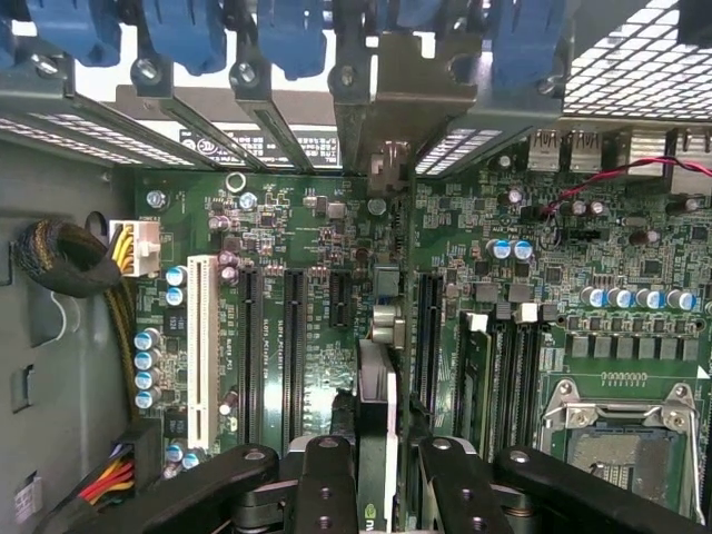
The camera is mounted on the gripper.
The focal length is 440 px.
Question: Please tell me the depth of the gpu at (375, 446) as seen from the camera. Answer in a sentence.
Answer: I'd estimate 12.8 centimeters.

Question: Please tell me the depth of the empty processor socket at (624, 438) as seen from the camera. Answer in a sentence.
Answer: I'd estimate 20.7 centimeters.

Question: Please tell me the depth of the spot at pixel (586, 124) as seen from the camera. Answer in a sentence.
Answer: I'd estimate 16.7 centimeters.

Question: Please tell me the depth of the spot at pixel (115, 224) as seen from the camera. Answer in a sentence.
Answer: I'd estimate 17.5 centimeters.

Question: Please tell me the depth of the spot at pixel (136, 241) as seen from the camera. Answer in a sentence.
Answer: I'd estimate 17.7 centimeters.

